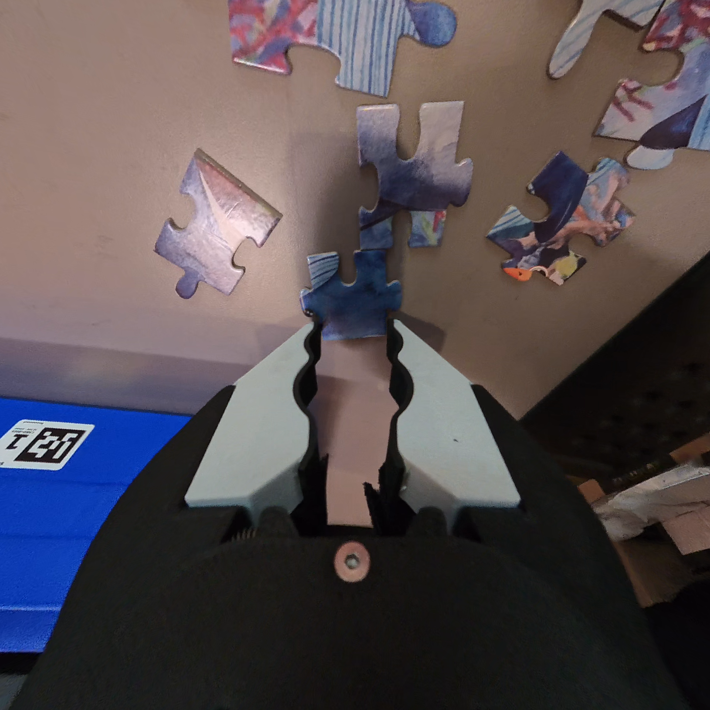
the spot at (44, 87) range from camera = 9.1 cm
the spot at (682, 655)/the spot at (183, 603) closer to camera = the spot at (183, 603)
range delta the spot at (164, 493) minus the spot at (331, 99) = -3.1 cm
